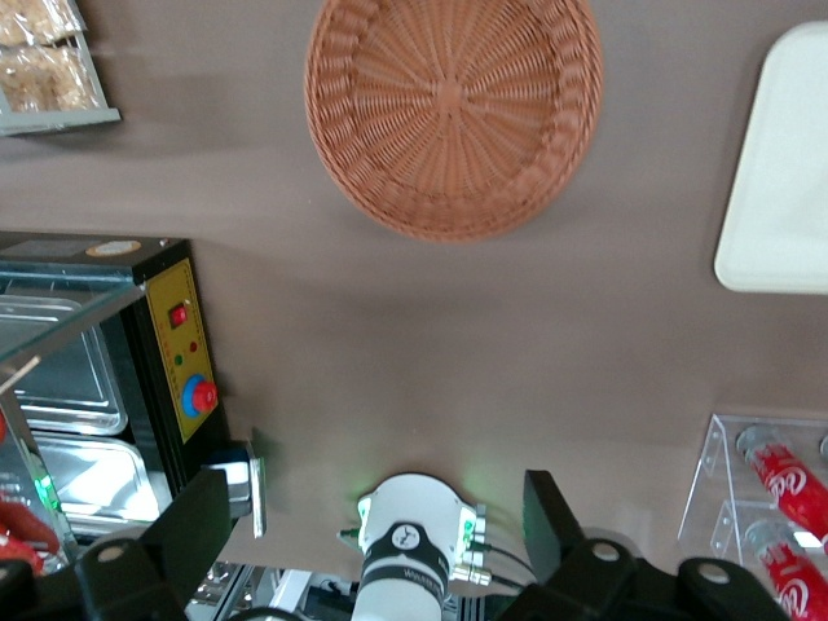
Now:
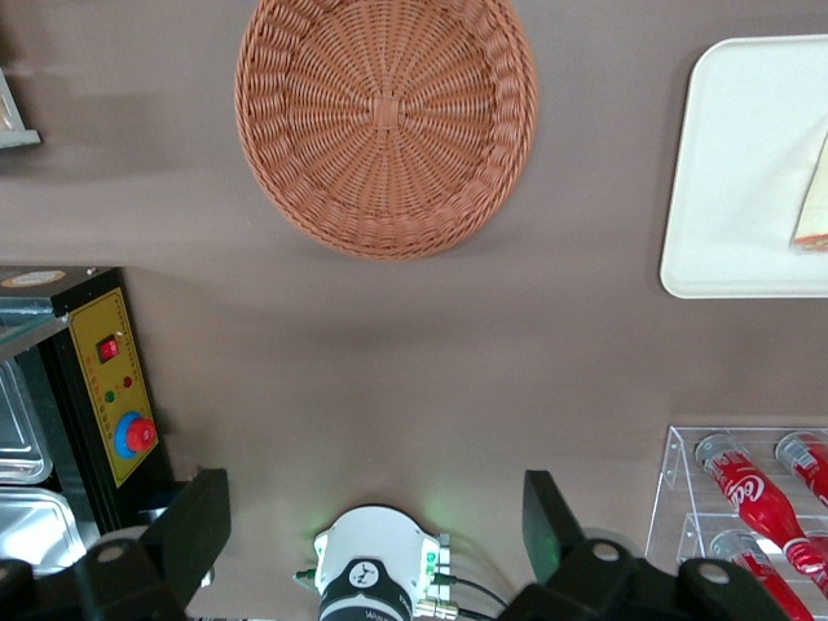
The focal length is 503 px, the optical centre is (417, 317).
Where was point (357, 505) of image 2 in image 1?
[400, 472]
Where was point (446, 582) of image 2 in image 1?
[481, 550]
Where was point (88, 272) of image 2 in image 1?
[161, 243]
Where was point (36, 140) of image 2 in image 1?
[117, 117]
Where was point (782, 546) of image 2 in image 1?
[820, 539]
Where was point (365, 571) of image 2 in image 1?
[407, 533]
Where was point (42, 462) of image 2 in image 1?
[118, 416]
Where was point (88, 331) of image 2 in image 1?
[161, 299]
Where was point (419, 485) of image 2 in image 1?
[460, 458]
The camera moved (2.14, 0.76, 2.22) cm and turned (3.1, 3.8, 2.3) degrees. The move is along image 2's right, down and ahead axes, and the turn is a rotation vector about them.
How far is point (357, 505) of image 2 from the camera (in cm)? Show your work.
In image 1: (400, 472)
Lens distortion: small
With the camera's turn undone = (400, 472) rotated by (-3.1, -3.8, -2.3) degrees = (373, 504)
Disparity in x = 373 − 357 = 16 px
Pixels from centre = 373 − 417 = -44 px
Depth = (focal length × move right − pixels from centre × move ahead) / disparity = (503 × 2.14 − (-44) × 2.22) / 16 = (1076.42 − (-97.68)) / 16 = 1174.1 / 16 = 73.4 cm
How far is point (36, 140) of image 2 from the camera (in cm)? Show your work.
In image 1: (117, 117)
Lens distortion: small
With the camera's turn undone = (117, 117) rotated by (-3.1, -3.8, -2.3) degrees = (69, 153)
Disparity in x = 69 − 36 = 33 px
Pixels from centre = 69 − 417 = -348 px
Depth = (focal length × move right − pixels from centre × move ahead) / disparity = (503 × 2.14 − (-348) × 2.22) / 33 = (1076.42 − (-772.56)) / 33 = 1848.98 / 33 = 56.0 cm
